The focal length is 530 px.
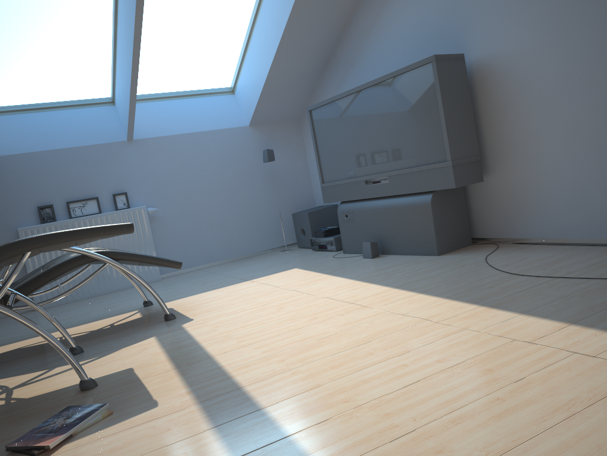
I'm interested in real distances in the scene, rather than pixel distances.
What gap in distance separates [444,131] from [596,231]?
118 cm

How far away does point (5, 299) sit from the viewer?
310 cm

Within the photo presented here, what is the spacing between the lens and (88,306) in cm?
469

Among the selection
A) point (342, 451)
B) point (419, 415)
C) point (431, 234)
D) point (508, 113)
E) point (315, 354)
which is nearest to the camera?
point (342, 451)

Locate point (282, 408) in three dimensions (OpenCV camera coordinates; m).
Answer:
(-0.07, 0.60, 1.75)

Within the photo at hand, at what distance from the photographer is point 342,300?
3.14m

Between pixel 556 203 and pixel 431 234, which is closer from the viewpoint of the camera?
pixel 556 203

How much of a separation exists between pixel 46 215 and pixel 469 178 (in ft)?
12.9

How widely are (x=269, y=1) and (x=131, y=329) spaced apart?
3.39m

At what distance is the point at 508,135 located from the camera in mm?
3773

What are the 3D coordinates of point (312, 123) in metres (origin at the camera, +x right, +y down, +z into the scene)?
(0.08, -1.02, 5.11)

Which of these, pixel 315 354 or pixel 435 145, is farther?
pixel 435 145

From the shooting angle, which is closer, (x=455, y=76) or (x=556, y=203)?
(x=556, y=203)

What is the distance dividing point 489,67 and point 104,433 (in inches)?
134

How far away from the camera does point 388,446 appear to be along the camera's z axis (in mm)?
1390

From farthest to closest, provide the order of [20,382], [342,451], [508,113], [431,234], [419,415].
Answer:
[431,234] > [508,113] > [20,382] > [419,415] > [342,451]

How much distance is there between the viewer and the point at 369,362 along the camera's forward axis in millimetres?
2033

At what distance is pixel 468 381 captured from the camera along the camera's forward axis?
5.57 feet

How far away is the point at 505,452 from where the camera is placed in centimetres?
126

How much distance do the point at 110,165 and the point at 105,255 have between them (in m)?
2.35

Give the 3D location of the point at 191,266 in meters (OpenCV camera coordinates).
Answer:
(-1.23, 0.43, 5.80)

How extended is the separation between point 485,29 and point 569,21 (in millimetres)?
663

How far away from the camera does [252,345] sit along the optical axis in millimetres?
2553
